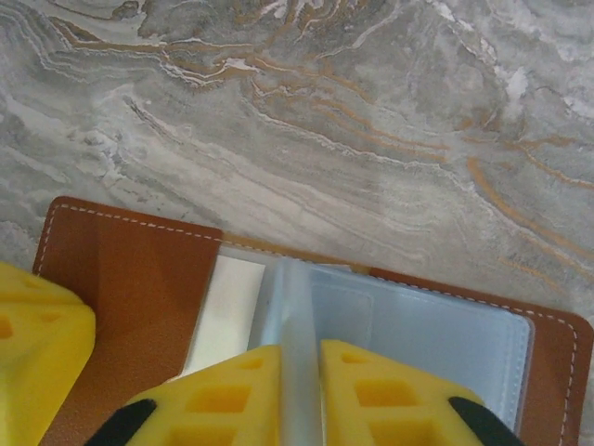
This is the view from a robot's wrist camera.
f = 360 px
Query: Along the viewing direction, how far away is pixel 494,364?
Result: 96 mm
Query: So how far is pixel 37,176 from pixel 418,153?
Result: 123 mm
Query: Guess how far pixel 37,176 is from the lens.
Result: 119 mm
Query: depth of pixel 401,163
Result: 107 mm
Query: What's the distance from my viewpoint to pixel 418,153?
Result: 107 mm
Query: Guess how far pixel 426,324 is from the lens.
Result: 98 mm
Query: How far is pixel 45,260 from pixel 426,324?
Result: 118 mm
